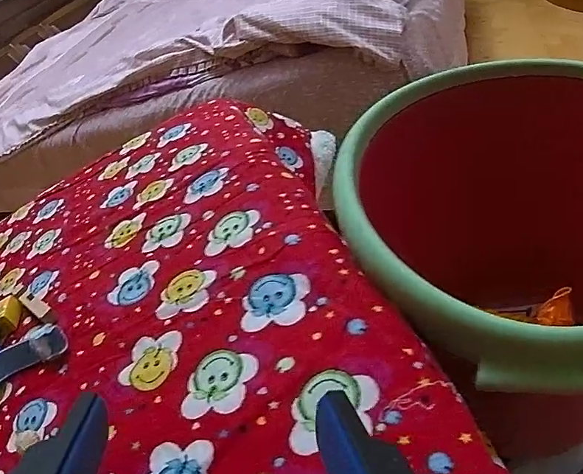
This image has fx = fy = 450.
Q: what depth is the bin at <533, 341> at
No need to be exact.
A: That's 0.16 m.
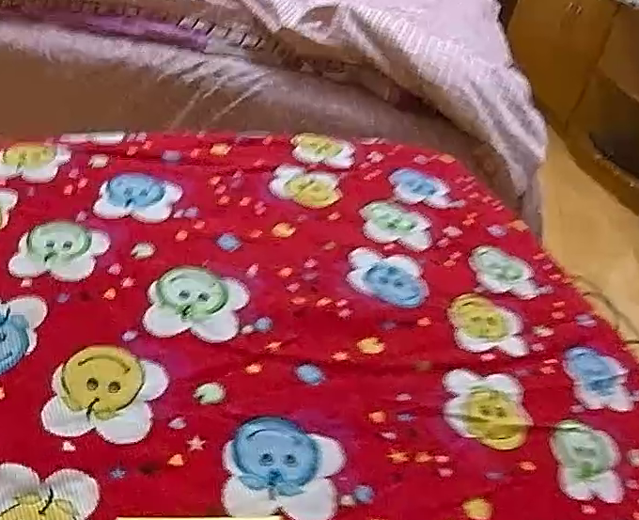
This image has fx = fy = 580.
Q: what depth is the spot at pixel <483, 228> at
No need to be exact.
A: That's 0.32 m.
